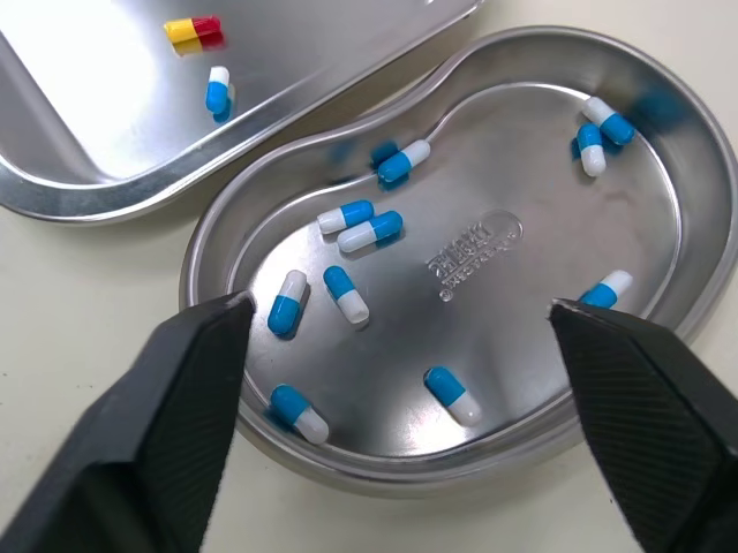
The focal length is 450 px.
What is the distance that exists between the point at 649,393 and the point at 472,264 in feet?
0.29

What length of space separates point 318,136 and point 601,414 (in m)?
0.11

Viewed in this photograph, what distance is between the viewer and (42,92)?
180mm

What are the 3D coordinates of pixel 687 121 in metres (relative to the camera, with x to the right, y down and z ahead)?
(0.109, -0.054, 0.153)

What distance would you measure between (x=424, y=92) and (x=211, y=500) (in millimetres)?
130

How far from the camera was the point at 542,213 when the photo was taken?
162 mm

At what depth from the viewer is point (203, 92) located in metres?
0.18

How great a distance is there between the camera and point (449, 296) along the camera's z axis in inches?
5.85

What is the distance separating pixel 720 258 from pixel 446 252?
8.0 cm

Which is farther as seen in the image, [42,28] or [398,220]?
[42,28]

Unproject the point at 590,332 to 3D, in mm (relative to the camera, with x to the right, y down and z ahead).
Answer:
(42, 10, 86)

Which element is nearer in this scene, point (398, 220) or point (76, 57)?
point (398, 220)

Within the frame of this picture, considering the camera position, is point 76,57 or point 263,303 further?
point 76,57

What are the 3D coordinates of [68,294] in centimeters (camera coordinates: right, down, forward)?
(-10.2, 0.5, 15.1)

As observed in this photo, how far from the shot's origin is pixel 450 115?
0.17 m

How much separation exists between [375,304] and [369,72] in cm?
7.8

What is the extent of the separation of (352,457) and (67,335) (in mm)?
101

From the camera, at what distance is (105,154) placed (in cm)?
16.7

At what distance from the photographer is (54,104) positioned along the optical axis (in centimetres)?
17.6

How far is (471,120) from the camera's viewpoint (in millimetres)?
167

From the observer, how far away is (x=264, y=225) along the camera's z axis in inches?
5.83
